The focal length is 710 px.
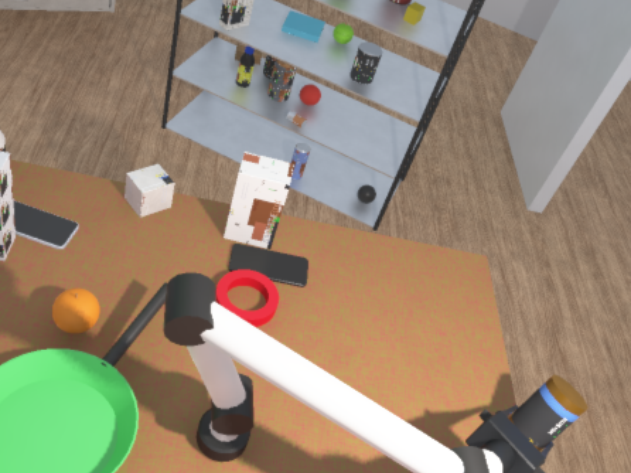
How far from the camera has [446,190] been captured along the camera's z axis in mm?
2686

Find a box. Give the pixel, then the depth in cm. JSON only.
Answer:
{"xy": [149, 190], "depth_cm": 132.2}

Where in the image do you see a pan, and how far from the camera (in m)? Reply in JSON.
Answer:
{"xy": [53, 421], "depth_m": 1.035}

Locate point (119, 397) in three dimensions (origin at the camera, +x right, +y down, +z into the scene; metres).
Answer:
(-0.296, 0.243, 1.066)

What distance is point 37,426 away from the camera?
1.023m

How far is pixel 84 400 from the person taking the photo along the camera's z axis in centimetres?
107.0

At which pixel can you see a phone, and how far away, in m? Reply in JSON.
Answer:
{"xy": [270, 264], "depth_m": 1.351}

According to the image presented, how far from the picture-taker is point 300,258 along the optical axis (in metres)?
1.380

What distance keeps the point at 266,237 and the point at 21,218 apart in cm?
45.1

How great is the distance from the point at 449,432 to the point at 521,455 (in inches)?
9.58

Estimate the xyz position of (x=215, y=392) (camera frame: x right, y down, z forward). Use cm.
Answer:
(-13.4, 21.0, 95.1)

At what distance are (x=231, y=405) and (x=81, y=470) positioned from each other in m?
0.236

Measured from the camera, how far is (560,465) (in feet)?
6.439

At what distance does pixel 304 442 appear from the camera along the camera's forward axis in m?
1.120

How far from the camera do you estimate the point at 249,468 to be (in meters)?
1.068

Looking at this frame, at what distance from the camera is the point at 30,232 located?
1.257 meters
